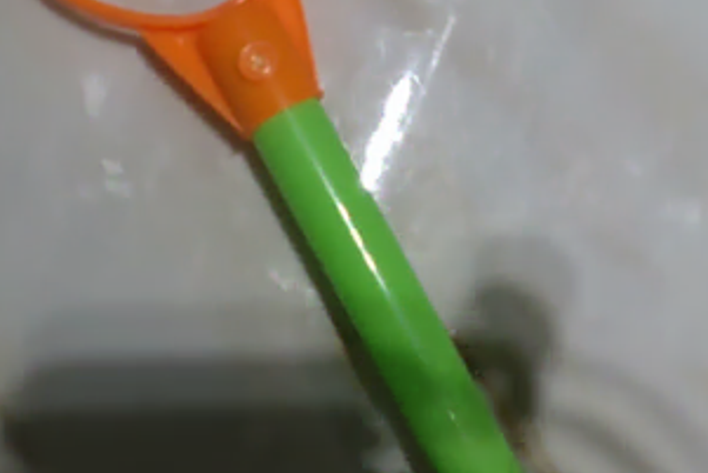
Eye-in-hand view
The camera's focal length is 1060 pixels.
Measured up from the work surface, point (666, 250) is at 0 in.
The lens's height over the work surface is 11 in.
